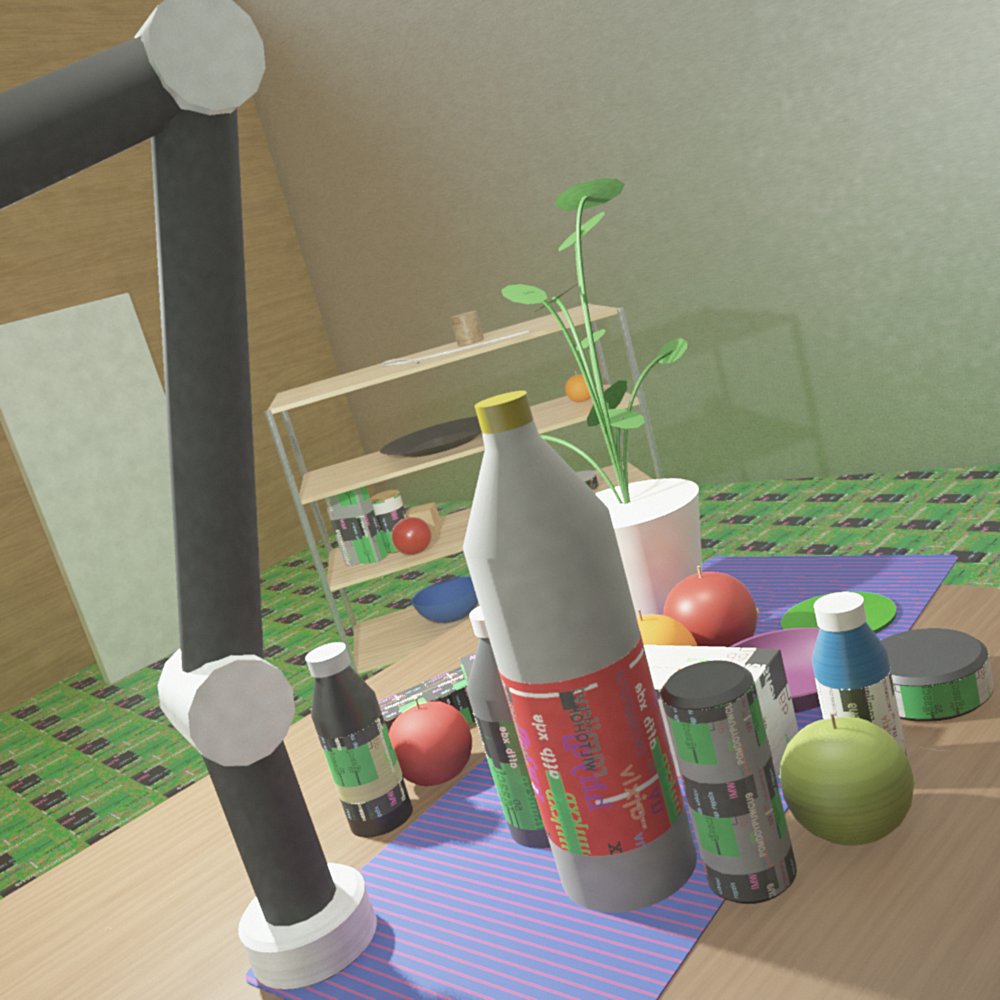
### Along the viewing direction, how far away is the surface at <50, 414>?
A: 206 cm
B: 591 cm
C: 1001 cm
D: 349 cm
D: 349 cm

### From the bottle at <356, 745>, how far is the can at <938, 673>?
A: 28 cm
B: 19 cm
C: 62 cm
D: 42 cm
D: 42 cm

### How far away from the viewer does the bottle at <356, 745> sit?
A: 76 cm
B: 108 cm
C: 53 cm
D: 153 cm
A: 76 cm

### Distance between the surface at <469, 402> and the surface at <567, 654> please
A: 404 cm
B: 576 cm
A: 404 cm

